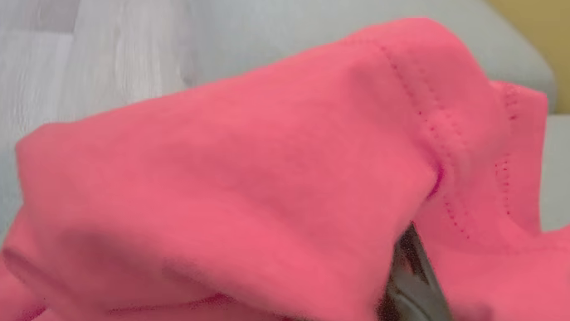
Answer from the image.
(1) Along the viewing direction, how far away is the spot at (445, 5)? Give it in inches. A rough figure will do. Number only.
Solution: 30
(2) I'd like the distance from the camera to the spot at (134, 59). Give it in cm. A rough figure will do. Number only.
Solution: 108
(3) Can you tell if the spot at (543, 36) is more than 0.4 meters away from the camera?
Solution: yes
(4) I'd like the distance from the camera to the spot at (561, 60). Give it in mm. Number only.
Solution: 705
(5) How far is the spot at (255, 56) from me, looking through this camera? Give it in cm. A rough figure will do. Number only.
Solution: 58
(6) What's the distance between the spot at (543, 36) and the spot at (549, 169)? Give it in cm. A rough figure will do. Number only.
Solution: 49
